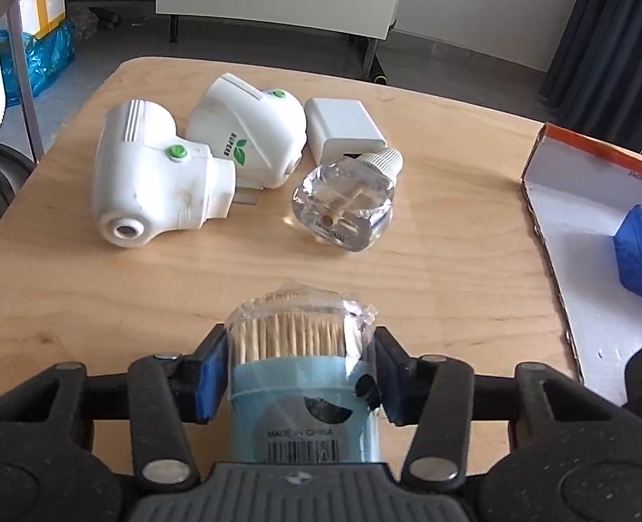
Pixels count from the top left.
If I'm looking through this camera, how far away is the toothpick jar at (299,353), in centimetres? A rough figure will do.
12 cm from the camera.
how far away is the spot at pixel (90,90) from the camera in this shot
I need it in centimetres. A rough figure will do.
About 96 cm.
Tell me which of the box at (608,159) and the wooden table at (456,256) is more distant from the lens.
It would be the box.
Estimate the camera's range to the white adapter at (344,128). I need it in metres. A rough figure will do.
Depth: 0.26 m.
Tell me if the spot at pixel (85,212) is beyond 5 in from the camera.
Yep
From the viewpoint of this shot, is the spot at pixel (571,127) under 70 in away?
Yep
